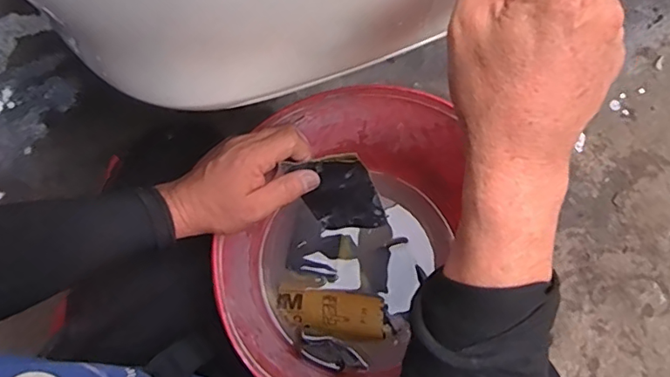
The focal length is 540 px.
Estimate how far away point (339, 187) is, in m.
0.49
